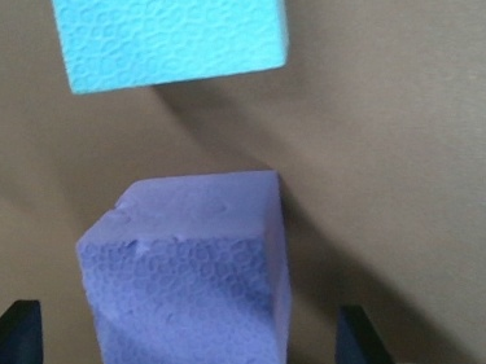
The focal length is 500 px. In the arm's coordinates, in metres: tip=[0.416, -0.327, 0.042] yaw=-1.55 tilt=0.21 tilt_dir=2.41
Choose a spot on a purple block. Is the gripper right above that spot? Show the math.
Purple block: pixel (189, 306)
Where the gripper would land: (190, 330)
Error right in the picture: about 0.002 m
Error up in the picture: about 0.015 m
Picture right, in the arm's axes = (cos(yaw), sin(yaw)) = (cos(-1.55), sin(-1.55)) = (0.021, -1.000)
Picture up, in the arm's axes = (-sin(yaw), cos(yaw)) = (1.000, 0.021)
Move = error right * picture right + error up * picture up = 0.002 * (0.021, -1.000) + 0.015 * (1.000, 0.021) = (0.015, -0.002) m
Target = tip + move = (0.416, -0.327) + (0.015, -0.002) = (0.431, -0.329) m
Distance to move = sqrt(0.015^2 + (-0.002)^2) = 0.015 m
Lined up (within 0.02 m)? 0.015 < 0.02, so yes
